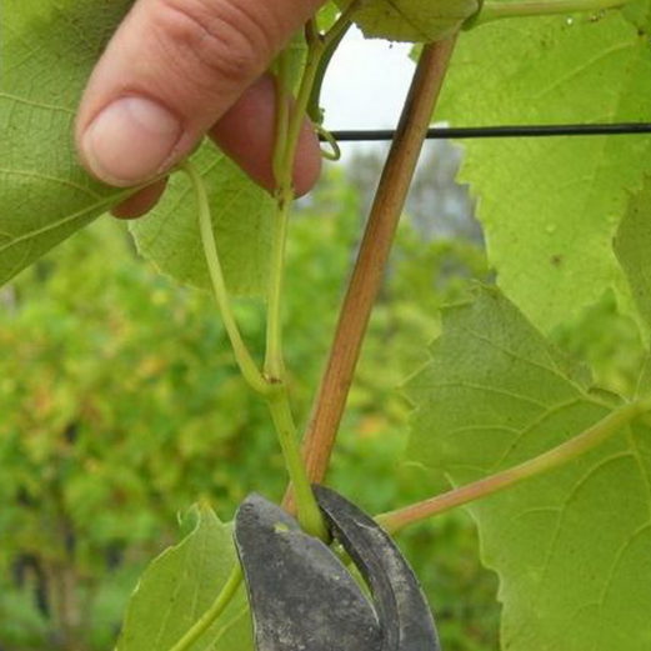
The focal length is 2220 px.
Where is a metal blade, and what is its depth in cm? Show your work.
Location: (382, 576)
Edges: (323, 486), (426, 650)
Size in pixels = sqrt((426 - 323)**2 + (650 - 486)**2) = 194 px
Physical size ~ 3.2 cm
Depth = focal length * physical size / size in pixels = 2220 * 3.2 / 194 = 36.6 cm
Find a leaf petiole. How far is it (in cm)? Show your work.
Location: (514, 471)
Edges: (386, 529), (644, 409)
Size in pixels = sqrt((644 - 386)**2 + (529 - 409)**2) = 285 px
Physical size ~ 5.4 cm
Depth = focal length * physical size / size in pixels = 2220 * 5.4 / 285 = 42.1 cm
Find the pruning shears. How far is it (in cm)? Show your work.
Location: (325, 584)
Edges: (235, 534), (437, 641)
Size in pixels = sqrt((437 - 235)**2 + (641 - 534)**2) = 229 px
Physical size ~ 3.8 cm
Depth = focal length * physical size / size in pixels = 2220 * 3.8 / 229 = 36.8 cm
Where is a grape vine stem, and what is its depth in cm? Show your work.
Location: (374, 259)
Edges: (288, 502), (441, 41)
Size in pixels = sqrt((441 - 288)**2 + (502 - 41)**2) = 486 px
Physical size ~ 8.9 cm
Depth = focal length * physical size / size in pixels = 2220 * 8.9 / 486 = 40.7 cm
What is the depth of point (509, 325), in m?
0.440
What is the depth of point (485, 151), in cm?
53.5
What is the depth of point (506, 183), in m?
0.533
